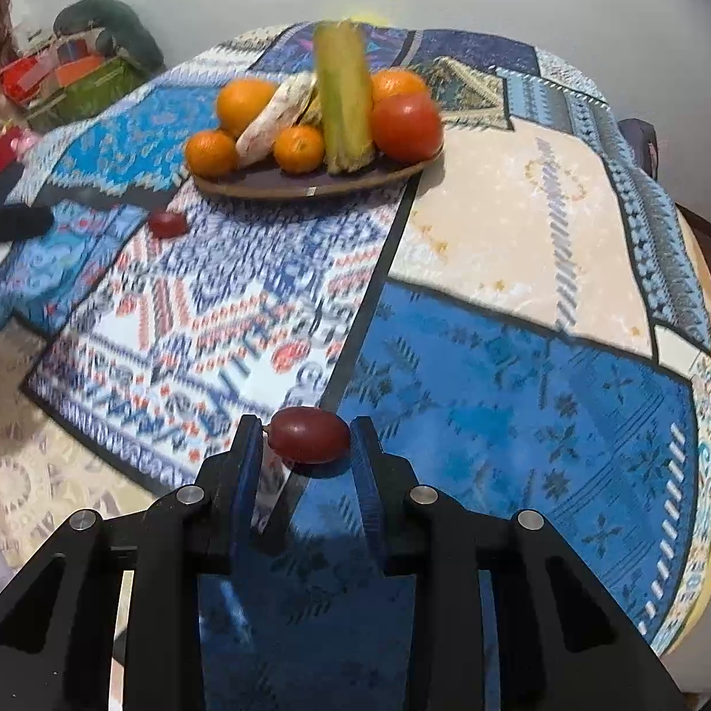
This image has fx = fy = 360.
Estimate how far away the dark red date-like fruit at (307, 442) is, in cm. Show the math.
Physical size ~ 1.9 cm
Opposite edges: (306, 463), (310, 407)
Size in pixels = sqrt((310 - 306)**2 + (463 - 407)**2) = 56 px
Depth = focal length * physical size / size in pixels = 360 * 1.9 / 56 = 12.2 cm
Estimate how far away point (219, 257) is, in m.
0.202
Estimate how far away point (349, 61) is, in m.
0.179
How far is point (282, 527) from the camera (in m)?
0.120
